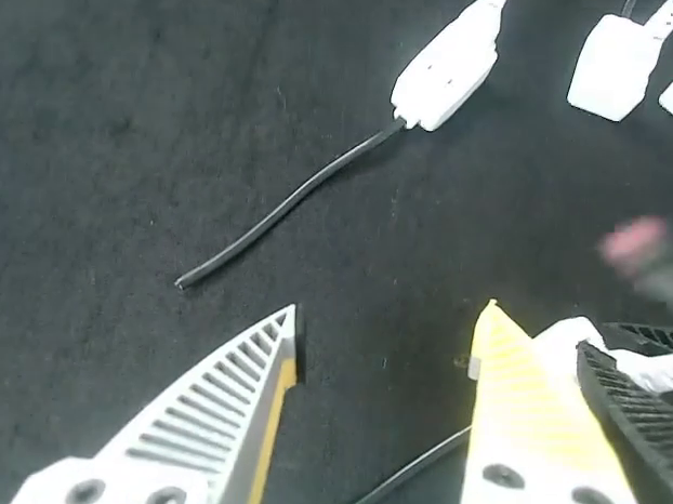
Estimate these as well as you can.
Operator: Q: distance between point (x=417, y=392) and point (x=199, y=265) in centimetres? Reply in plain English.
Robot: 10.7 cm
Operator: Please estimate how far point (x=641, y=306) lies from point (x=35, y=352). Measure in centimetres. Reply in plain English.
Robot: About 26.0 cm apart.
Operator: how far away is point (x=293, y=411) from the camera in this shot
Measure in centimetres. Reply in plain English.
Robot: I'd say 20.0 cm.
Operator: How far away from the viewer does point (x=65, y=113) sit in centimetres? Reply in plain English.
Robot: Maybe 22.7 cm.
Operator: In this picture, how far from the camera is point (x=417, y=392) in centimetres? Reply in plain English.
Robot: Roughly 20.6 cm from the viewpoint.
Operator: Give me the range from the camera to point (x=476, y=304). Measure in centimetres. Reply in plain English.
Robot: Roughly 21.8 cm from the viewpoint.
